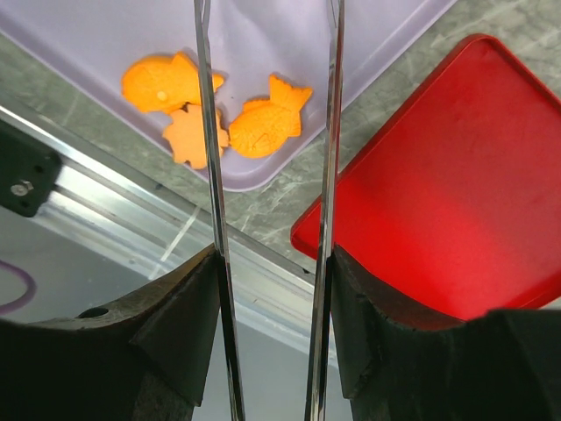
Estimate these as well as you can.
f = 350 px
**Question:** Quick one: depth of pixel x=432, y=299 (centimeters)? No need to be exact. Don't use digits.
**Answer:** Thirty-four centimetres

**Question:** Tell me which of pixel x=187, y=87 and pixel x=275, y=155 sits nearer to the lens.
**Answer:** Pixel x=187, y=87

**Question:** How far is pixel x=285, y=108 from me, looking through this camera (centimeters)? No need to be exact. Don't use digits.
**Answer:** Twenty-two centimetres

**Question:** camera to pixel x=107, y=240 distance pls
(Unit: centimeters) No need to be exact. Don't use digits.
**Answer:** Thirty centimetres

